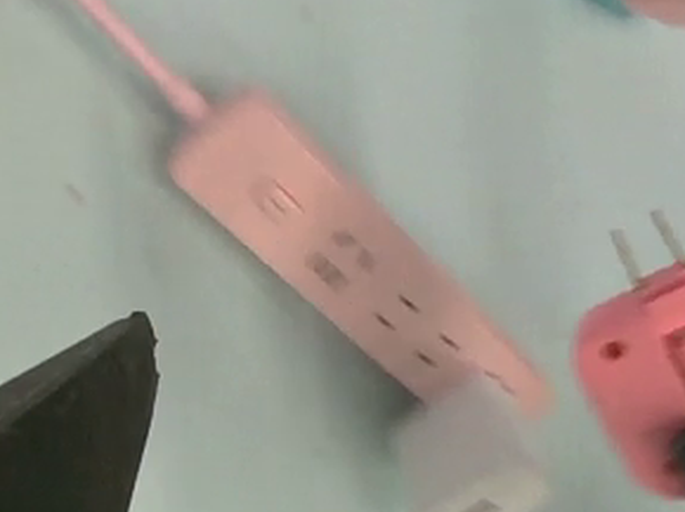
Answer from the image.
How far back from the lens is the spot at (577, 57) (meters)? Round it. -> 0.52 m
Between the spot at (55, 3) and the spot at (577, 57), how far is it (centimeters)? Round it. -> 30 cm
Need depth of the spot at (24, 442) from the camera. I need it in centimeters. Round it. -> 11 cm
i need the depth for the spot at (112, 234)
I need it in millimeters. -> 343 mm
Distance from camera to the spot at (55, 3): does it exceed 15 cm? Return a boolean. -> true
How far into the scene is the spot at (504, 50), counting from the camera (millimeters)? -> 480 mm
